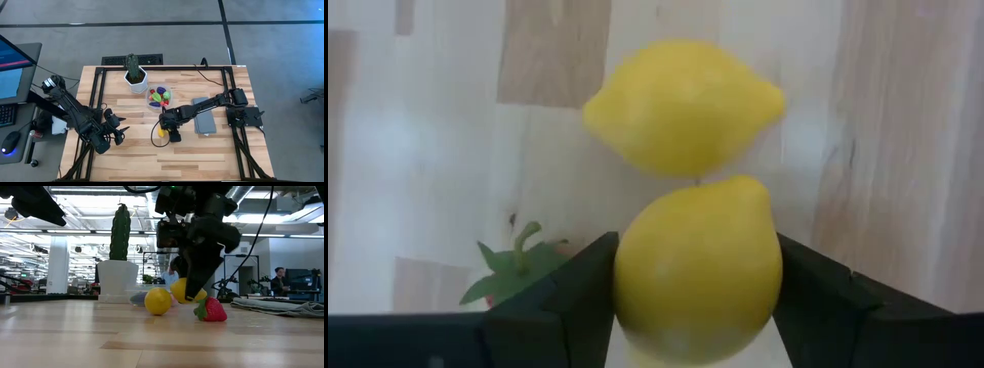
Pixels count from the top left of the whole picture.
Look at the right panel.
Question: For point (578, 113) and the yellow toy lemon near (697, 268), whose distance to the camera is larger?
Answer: point (578, 113)

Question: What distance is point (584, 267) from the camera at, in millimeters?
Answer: roughly 78 mm

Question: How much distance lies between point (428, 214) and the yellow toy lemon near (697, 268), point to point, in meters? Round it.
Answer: roughly 0.13 m

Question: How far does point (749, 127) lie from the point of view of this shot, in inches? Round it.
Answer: roughly 4 in

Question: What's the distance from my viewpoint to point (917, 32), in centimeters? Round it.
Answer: roughly 12 cm

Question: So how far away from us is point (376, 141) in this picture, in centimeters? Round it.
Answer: roughly 15 cm

